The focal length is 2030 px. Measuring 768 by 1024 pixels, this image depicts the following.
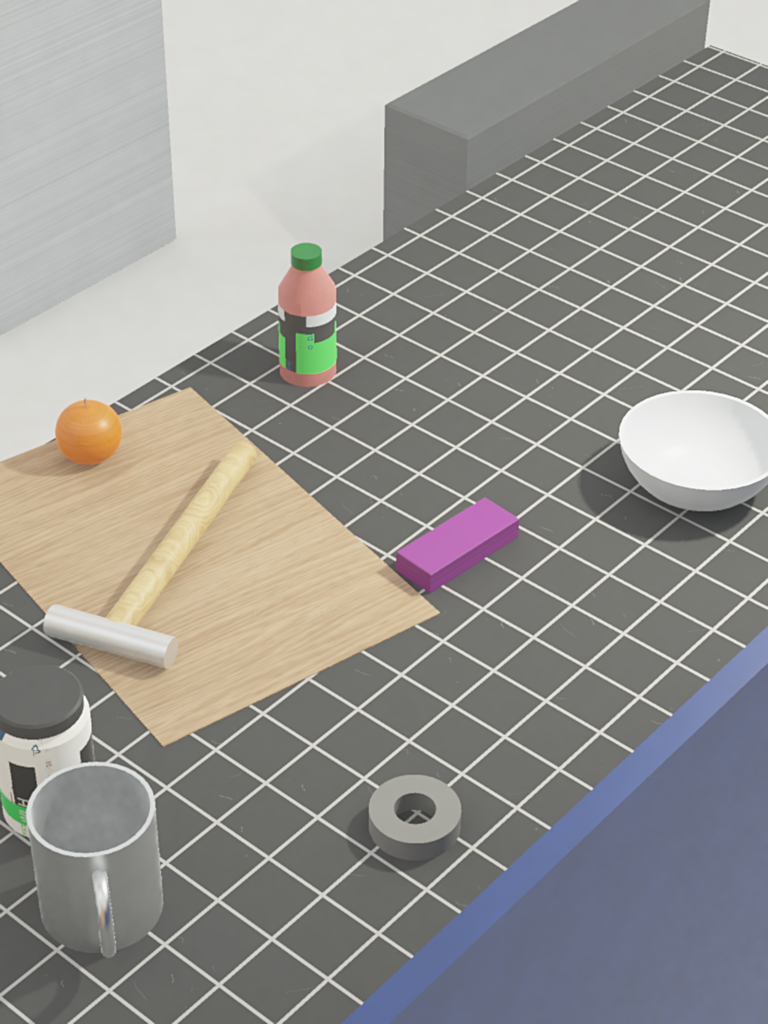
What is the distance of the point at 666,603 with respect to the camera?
1.734 meters

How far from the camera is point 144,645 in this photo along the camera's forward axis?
5.414 feet

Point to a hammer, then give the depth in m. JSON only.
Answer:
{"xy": [153, 577], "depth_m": 1.715}

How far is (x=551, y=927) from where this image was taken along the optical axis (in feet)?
4.137

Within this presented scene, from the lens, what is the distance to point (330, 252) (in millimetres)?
3546

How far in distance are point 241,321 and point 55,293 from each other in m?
0.315

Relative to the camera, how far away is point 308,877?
149.3 cm

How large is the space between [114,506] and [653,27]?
70.29 inches

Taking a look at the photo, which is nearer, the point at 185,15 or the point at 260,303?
the point at 260,303

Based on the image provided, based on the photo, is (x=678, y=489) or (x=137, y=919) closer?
(x=137, y=919)

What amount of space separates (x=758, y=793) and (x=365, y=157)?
2517mm

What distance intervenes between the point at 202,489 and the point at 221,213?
1912 mm

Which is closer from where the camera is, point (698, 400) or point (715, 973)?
point (715, 973)

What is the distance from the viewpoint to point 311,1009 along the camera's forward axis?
1401 mm

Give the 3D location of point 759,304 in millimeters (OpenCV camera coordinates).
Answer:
(388, -214, 2098)

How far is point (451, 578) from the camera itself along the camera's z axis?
175.2 cm

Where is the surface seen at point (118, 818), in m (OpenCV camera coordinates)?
(-0.192, 0.222, 1.471)

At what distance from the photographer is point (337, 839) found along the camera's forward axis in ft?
4.993
